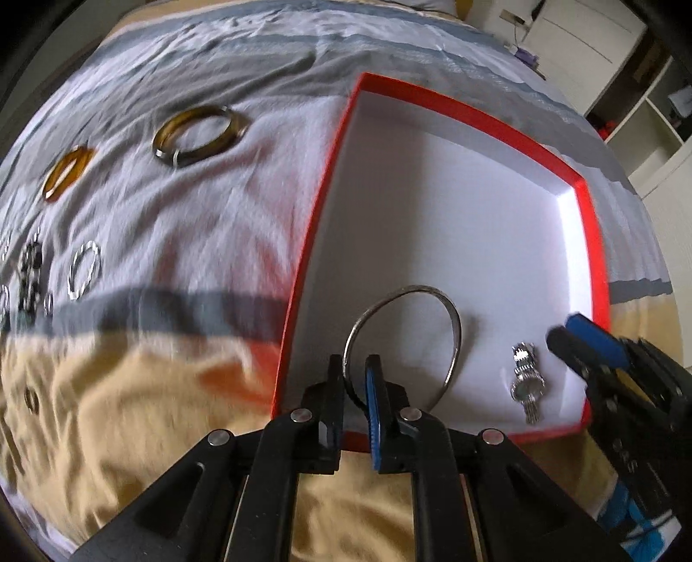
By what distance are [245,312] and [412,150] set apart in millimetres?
156

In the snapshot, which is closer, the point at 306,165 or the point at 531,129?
the point at 306,165

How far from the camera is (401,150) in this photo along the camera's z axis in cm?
16.9

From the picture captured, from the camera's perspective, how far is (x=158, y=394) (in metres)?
0.10

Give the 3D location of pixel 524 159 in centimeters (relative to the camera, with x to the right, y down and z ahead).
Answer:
(14.1, -11.0, 16.3)

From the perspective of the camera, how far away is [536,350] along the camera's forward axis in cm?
14.1

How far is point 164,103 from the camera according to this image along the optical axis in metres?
0.16

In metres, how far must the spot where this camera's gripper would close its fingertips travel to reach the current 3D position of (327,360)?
0.01

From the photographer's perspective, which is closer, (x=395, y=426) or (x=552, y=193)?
(x=395, y=426)

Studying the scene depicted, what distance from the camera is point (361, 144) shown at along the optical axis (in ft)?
0.54

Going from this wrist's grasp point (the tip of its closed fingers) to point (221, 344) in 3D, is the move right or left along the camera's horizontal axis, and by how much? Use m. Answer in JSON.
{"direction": "left", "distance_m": 0.061}

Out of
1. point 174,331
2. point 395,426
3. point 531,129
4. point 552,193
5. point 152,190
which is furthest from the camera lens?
point 531,129

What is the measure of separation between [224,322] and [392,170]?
13.9 cm

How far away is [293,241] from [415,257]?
68 millimetres

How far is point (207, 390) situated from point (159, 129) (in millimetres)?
220

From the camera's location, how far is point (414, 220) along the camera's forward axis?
6.09 inches

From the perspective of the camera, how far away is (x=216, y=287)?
0.402 ft

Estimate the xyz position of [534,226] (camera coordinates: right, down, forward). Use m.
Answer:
(0.146, -0.054, 0.171)

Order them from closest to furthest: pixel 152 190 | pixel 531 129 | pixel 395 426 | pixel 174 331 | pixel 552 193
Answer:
pixel 395 426
pixel 174 331
pixel 152 190
pixel 552 193
pixel 531 129

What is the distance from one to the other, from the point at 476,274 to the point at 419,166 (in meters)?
0.09

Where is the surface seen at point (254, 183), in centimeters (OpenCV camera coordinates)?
(-6.1, -7.0, 14.9)

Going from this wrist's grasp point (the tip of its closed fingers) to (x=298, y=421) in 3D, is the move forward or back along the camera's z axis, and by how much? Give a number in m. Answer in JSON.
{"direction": "back", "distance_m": 0.056}

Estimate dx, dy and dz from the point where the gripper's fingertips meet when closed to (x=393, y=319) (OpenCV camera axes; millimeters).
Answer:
(22, -22, 4)

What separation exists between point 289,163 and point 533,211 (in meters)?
0.19

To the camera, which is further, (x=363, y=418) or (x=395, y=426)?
(x=363, y=418)

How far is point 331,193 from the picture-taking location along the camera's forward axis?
0.15 m

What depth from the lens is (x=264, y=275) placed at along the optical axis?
0.13 metres
